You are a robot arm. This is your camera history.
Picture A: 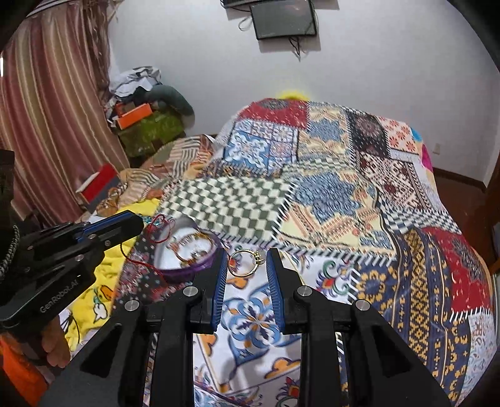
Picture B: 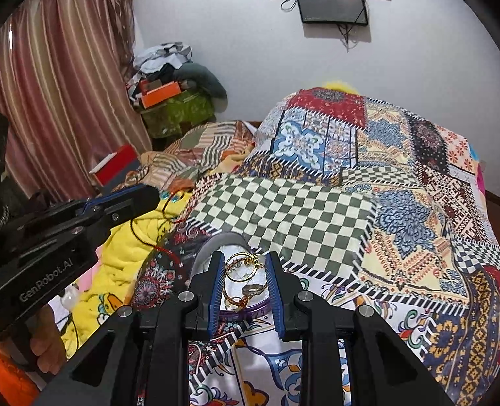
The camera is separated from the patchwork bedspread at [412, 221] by 200 millimeters.
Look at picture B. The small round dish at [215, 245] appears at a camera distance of 229 millimeters.
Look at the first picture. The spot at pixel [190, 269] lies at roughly 231 millimeters from the camera.
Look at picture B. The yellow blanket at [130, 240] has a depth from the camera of 356 millimeters.
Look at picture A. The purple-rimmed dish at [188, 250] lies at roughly 260 millimeters from the camera.
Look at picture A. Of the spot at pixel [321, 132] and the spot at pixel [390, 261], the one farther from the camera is the spot at pixel [321, 132].
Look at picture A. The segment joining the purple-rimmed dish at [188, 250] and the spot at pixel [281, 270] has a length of 194 millimeters.
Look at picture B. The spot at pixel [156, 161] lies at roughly 797 millimeters from the camera.
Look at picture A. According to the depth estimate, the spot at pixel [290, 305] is 72 millimeters from the camera.
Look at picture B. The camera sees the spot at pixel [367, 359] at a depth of 42 millimeters.
